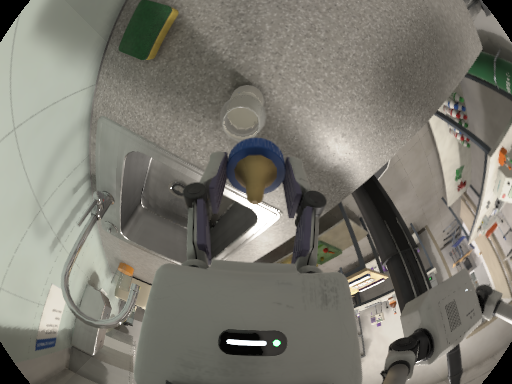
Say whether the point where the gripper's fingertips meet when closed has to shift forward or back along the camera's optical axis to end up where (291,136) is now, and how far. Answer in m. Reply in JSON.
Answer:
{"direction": "forward", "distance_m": 0.171}

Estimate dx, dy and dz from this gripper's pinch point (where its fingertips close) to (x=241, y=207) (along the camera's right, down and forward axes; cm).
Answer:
(-4.8, 6.4, 45.5)

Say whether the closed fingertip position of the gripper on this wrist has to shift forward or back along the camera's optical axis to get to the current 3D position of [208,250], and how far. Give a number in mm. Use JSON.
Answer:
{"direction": "back", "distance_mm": 53}

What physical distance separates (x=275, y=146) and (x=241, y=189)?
4.6 cm

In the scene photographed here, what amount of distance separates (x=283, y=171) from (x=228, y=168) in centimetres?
4.3

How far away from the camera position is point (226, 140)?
31.5 centimetres

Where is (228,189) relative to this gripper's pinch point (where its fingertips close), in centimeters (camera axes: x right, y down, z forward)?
(-6.0, 0.7, 25.3)

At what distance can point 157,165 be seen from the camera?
0.55 m

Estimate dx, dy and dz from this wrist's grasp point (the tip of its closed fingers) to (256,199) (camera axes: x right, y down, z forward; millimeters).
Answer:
(1, 17, -22)

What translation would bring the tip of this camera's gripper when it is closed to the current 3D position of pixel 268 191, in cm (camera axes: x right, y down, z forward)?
(1.1, 1.2, 1.5)

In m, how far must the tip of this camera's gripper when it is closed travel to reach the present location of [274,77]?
0.20

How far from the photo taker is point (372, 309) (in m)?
2.24

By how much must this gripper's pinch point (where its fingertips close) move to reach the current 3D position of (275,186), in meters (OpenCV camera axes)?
(0.016, 0.007, 0.011)

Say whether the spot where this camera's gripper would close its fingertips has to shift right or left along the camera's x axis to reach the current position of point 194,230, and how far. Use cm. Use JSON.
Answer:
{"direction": "left", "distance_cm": 2.9}

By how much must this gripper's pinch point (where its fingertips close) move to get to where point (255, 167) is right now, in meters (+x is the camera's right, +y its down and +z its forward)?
(0.000, -0.005, -0.010)

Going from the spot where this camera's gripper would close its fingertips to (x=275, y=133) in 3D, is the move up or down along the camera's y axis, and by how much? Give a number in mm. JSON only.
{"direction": "up", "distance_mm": 92}

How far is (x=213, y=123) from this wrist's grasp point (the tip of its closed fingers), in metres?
0.20

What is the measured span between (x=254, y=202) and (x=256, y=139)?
5.1cm

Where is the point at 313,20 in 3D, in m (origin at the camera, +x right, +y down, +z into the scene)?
(0.086, -0.256, 0.168)

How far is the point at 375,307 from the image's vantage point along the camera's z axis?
206.7cm
